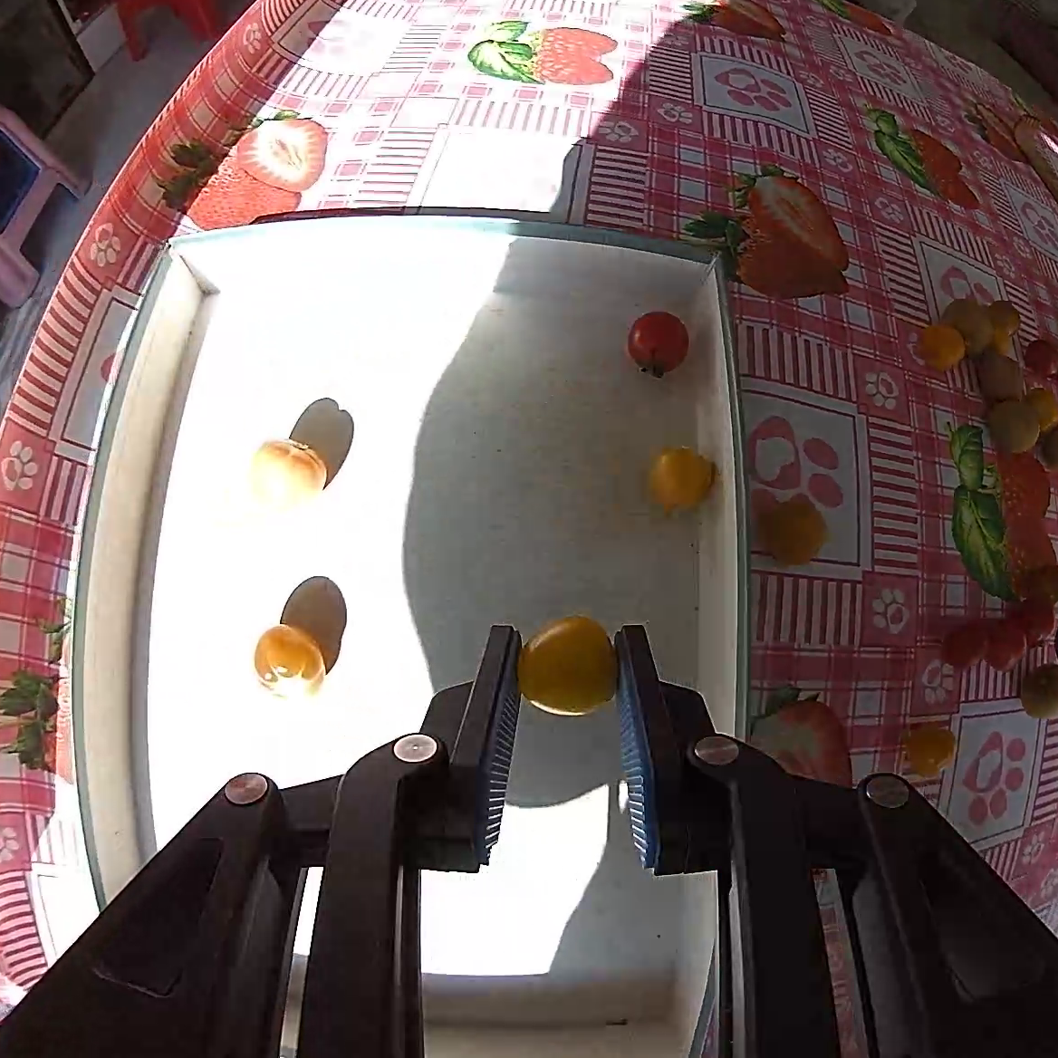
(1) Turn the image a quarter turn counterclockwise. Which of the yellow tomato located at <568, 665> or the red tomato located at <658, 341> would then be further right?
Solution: the yellow tomato
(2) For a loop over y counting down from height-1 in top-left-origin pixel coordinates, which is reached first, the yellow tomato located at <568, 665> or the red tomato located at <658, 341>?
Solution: the yellow tomato
